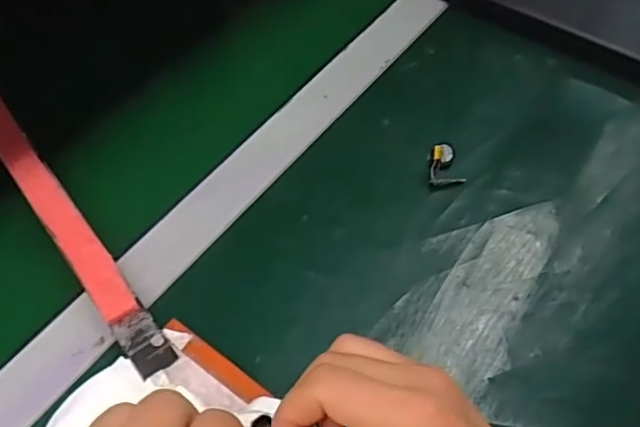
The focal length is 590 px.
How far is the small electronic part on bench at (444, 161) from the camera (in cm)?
42.4
